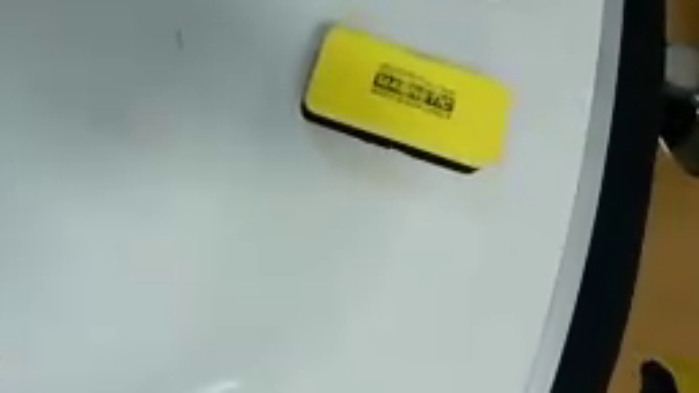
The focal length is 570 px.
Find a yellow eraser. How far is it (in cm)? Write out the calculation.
Position in the image: (377, 93)
Opposite edges: (312, 69), (502, 135)
Span in pixels = sqrt((502 - 312)^2 + (135 - 69)^2) = 201 px
Real span ≈ 10.9 cm
Distance = focal length * real span / span in pixels = 570 * 10.9 / 201 = 30.9 cm
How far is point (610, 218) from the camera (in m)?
0.329
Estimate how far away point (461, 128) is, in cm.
30.0
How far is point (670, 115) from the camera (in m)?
1.274
